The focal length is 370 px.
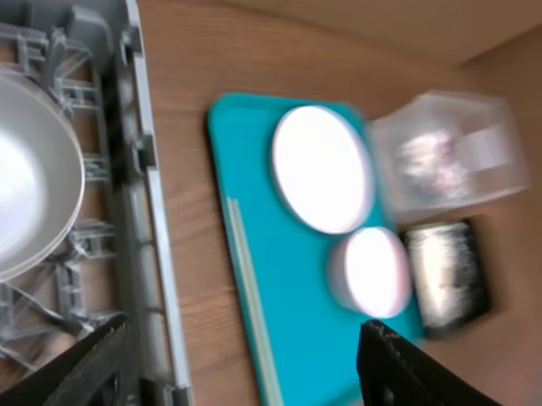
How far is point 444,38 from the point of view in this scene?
31.83 inches

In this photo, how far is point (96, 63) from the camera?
1.113 feet

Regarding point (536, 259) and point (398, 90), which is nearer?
point (398, 90)

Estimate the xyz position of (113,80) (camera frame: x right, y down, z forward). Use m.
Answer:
(-0.146, -0.113, 0.331)

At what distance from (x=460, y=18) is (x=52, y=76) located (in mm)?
750

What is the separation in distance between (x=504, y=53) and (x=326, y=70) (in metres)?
0.630

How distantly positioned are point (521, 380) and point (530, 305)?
0.659 ft

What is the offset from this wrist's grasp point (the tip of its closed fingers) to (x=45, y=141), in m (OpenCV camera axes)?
(-0.139, -0.074, 0.133)

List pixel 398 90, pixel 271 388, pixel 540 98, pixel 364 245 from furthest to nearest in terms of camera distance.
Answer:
pixel 540 98
pixel 398 90
pixel 364 245
pixel 271 388

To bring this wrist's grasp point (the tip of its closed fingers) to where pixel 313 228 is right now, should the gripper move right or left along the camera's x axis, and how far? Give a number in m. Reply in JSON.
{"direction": "right", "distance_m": 0.064}

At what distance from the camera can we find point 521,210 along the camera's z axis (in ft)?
3.265

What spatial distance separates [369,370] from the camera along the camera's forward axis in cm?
8.9

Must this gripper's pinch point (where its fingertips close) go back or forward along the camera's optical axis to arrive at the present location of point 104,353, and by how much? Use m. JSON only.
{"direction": "back", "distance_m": 0.023}

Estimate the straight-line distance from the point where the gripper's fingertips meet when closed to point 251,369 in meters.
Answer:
0.342

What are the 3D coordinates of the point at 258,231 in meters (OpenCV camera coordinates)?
(-0.016, 0.035, 0.448)

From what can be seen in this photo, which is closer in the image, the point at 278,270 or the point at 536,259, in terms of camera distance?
the point at 278,270

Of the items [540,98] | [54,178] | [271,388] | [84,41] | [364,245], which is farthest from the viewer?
[540,98]

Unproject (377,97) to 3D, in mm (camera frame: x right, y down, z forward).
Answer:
(198, -197, 697)

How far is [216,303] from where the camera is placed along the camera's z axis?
39.4 centimetres

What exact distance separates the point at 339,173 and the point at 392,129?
142mm

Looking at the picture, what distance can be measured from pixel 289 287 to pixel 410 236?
11.59 inches

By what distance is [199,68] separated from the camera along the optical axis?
45.0 cm

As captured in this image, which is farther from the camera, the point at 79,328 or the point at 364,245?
the point at 364,245

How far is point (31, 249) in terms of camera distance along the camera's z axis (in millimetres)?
213

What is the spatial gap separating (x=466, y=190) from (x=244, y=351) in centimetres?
64.9

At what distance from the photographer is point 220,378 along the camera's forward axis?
378 mm

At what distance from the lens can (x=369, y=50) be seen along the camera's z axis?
719 millimetres
